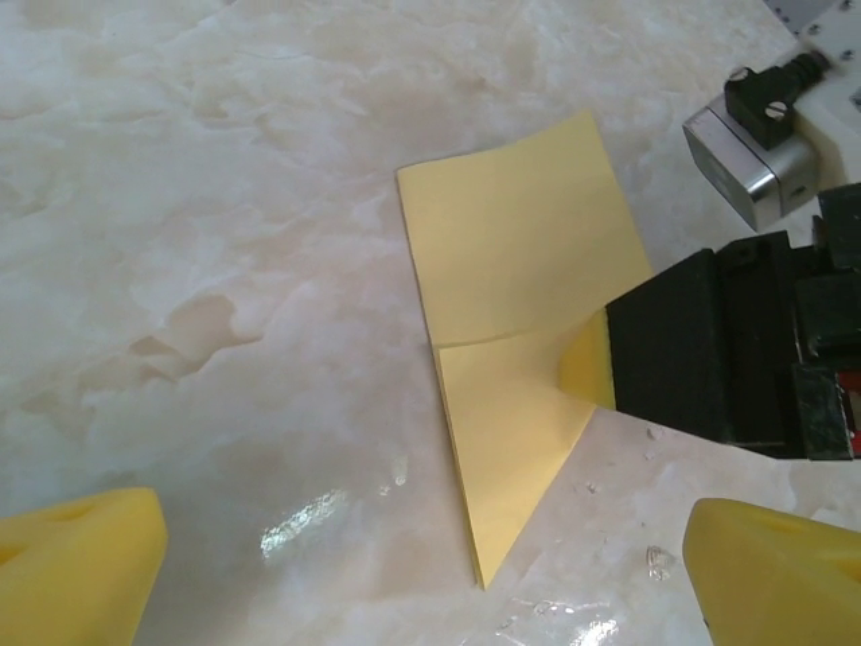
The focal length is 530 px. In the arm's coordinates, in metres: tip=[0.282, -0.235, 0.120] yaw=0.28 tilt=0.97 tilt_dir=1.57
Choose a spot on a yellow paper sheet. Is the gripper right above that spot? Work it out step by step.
Yellow paper sheet: pixel (525, 242)
Spot straight below the gripper: (308, 552)
Gap right in the picture ≈ 0.095 m
Gap up in the picture ≈ 0.151 m
Picture right, in the arm's axes = (cos(yaw), sin(yaw)) = (cos(0.28), sin(0.28)) = (0.961, 0.276)
Picture up, in the arm's axes = (-sin(yaw), cos(yaw)) = (-0.276, 0.961)
Move = gap right × picture right + gap up × picture up = 0.095 × (0.961, 0.276) + 0.151 × (-0.276, 0.961) = (0.050, 0.171) m
New position = tip + move = (0.282, -0.235) + (0.050, 0.171) = (0.332, -0.064) m
Length of the move = √(0.050² + 0.171²) = 0.178 m
Lined up (within 0.02 m)? 0.178 ≥ 0.02, so no
